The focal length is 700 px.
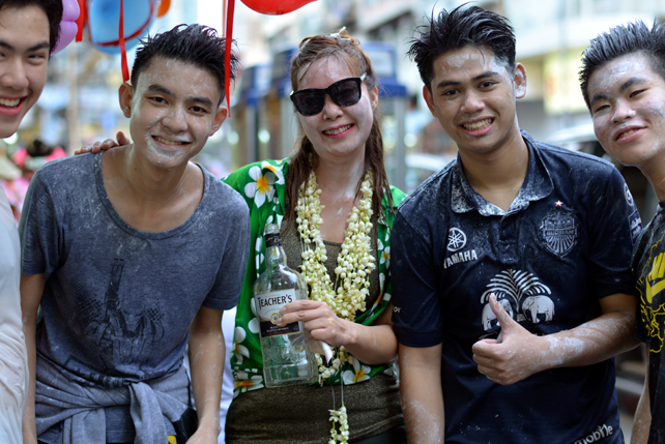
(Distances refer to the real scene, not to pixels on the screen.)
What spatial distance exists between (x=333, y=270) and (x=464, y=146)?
70 cm

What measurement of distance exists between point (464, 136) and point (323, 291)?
79 cm

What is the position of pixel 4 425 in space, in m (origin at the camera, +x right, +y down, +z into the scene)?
(-0.84, 0.52, 1.79)

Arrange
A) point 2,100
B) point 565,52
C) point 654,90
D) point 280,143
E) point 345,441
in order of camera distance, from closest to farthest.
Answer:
point 2,100
point 654,90
point 345,441
point 280,143
point 565,52

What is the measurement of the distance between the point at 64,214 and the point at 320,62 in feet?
3.72

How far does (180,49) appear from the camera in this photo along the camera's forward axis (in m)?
2.39

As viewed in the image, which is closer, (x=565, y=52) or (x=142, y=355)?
(x=142, y=355)

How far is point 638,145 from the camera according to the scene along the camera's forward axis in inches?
84.7

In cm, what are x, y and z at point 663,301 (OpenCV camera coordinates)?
(97, 23, 208)

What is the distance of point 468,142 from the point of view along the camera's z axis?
2.45 metres

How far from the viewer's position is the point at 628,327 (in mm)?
2388

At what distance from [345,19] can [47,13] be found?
35.1 m

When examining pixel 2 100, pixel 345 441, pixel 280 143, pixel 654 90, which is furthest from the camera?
pixel 280 143

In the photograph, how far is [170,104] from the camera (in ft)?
7.80

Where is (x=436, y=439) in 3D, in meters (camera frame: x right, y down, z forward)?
(0.36, 0.76, 2.48)

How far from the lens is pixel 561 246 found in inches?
94.8

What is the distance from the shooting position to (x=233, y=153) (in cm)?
1419

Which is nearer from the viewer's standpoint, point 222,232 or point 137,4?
point 222,232

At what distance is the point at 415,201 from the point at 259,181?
0.67 meters

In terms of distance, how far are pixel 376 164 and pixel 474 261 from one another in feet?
2.33

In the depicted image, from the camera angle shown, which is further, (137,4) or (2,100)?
(137,4)

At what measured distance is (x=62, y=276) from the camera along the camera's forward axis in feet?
7.79

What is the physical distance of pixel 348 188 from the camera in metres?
2.91
